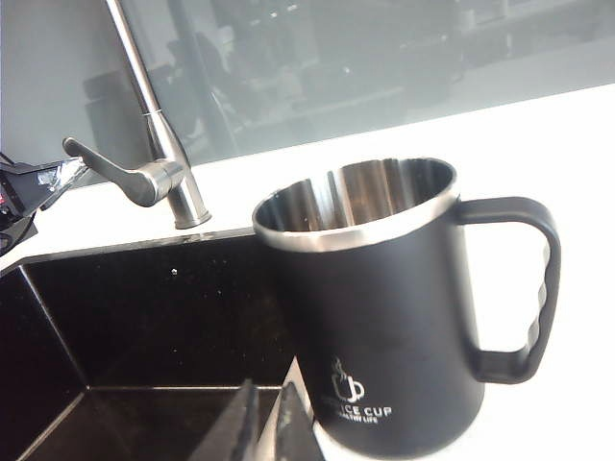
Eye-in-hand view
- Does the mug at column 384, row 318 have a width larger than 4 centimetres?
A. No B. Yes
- B
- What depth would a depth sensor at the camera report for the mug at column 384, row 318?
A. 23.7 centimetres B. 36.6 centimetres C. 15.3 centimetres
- C
